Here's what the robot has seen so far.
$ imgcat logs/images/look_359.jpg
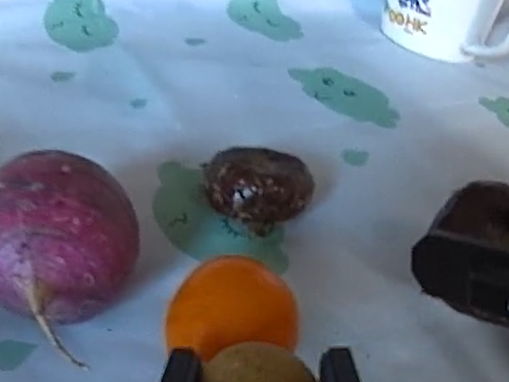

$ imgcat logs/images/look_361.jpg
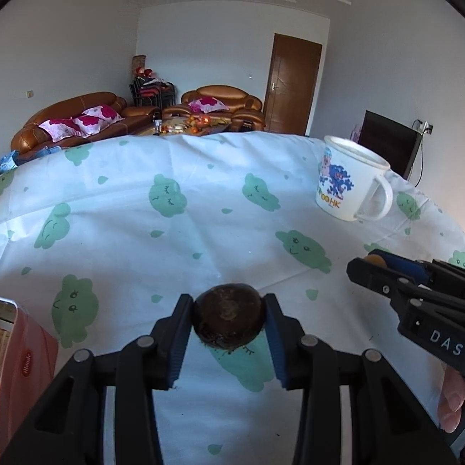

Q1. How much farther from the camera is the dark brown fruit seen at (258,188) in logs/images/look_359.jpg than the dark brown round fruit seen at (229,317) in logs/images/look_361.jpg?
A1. 8.7 cm

